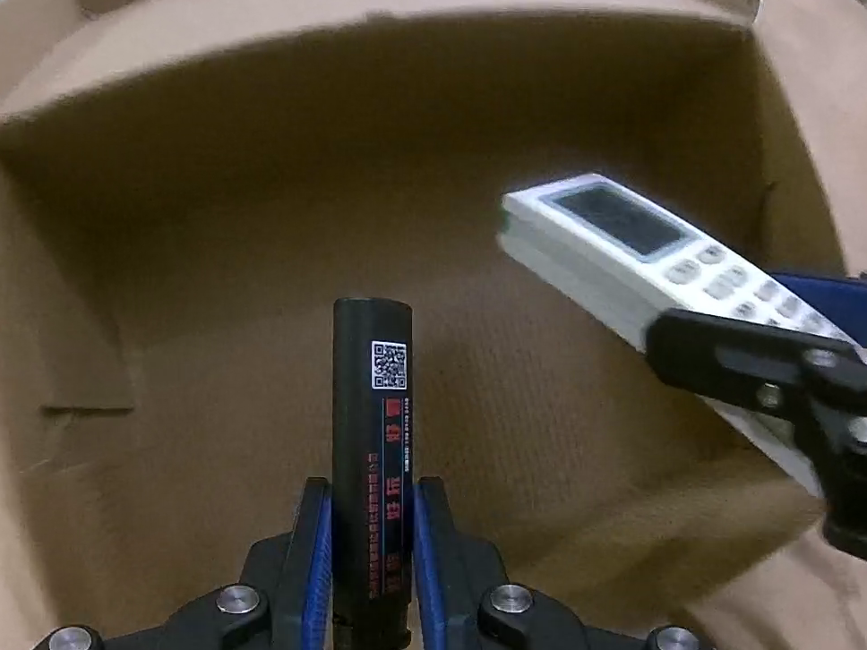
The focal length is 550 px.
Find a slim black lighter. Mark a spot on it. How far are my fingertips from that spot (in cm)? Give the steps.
Where the fingertips would meet: pixel (371, 491), depth: about 13.1 cm
Slim black lighter: pixel (372, 456), depth: about 10.8 cm
Forward = object depth - fingertip depth = 10.8 - 13.1 = -2.3 cm
Right of the fingertips: about 0.0 cm
Down from the fingertips: about -1.3 cm
Total distance = sqrt(forward^2 + right^2 + down^2) = sqrt((-2.3)^2 + 0.0^2 + (-1.3)^2) = 2.6 cm
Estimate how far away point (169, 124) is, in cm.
15.3
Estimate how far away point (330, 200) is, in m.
0.234
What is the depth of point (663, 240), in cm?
13.2
